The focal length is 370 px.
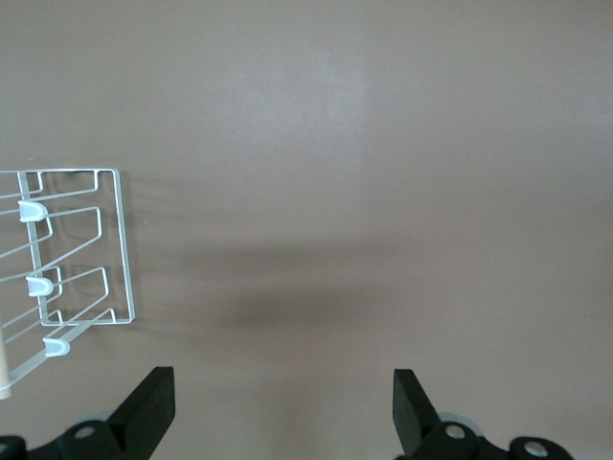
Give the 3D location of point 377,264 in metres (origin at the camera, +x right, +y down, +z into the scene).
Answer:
(0.102, 0.046, 0.555)

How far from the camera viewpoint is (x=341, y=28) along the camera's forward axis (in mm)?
490

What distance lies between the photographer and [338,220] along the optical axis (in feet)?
1.775

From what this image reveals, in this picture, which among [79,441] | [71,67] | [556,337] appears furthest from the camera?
[556,337]

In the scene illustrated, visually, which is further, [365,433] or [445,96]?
[365,433]

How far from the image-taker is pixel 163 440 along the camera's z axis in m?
0.605

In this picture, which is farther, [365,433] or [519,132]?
[365,433]

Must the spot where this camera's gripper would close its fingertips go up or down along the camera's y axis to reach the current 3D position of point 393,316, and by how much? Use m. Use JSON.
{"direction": "down", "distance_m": 0.065}

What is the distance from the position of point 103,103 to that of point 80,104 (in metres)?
0.031

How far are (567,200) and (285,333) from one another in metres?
0.466

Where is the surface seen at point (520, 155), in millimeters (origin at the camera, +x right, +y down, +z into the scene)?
(303, -113, 529)

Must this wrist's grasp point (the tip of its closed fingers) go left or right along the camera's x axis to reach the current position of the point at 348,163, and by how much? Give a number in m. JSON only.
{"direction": "right", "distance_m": 0.065}

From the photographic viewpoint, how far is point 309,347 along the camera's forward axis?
579 millimetres

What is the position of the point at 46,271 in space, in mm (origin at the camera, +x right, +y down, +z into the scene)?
(-388, 55, 542)

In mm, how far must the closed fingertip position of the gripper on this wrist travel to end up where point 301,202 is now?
385

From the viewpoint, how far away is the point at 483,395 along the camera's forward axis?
23.78 inches

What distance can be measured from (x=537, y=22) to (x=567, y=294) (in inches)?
15.67

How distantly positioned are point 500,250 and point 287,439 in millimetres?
455

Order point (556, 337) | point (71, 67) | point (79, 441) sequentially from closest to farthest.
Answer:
point (79, 441) → point (71, 67) → point (556, 337)

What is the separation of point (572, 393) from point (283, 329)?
490 mm

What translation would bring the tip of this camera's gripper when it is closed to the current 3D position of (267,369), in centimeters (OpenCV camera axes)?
(-5.6, 15.1, 42.0)

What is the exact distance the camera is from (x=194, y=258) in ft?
1.792

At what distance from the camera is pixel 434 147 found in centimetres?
52.3

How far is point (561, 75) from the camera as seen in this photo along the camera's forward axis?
508 mm

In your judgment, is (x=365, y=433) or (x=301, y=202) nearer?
(x=301, y=202)

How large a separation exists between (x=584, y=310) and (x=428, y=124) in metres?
0.388

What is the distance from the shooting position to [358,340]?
0.579 m
